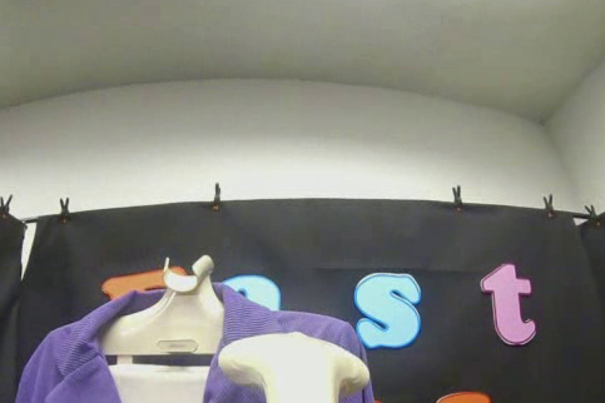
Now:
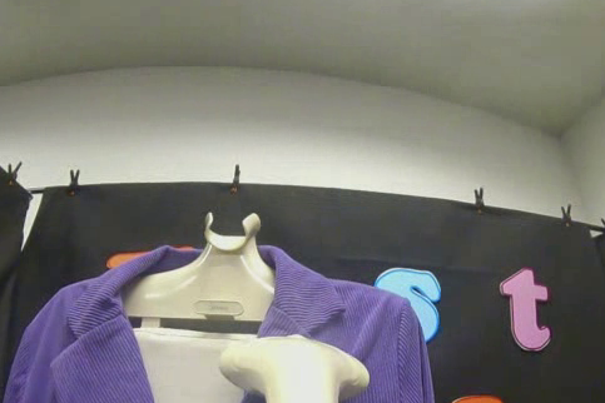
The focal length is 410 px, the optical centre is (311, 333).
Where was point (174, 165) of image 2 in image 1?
[161, 184]
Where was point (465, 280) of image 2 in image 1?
[445, 280]
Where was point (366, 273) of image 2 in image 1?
[345, 281]
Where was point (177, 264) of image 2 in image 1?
[145, 305]
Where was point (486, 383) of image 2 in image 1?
[470, 380]
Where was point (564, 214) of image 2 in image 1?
[546, 205]
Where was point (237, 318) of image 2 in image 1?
[194, 352]
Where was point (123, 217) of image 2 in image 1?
[114, 241]
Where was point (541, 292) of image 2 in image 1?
[524, 285]
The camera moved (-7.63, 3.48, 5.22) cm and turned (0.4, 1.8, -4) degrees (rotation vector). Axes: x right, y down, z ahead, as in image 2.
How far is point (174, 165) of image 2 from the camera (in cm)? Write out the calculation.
In image 1: (161, 184)
Lens distortion: too large to triangulate
Depth by eye ~ 163.5 cm
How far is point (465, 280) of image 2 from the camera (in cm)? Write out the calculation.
In image 1: (445, 280)
Lens distortion: too large to triangulate
Depth by eye ~ 113.6 cm
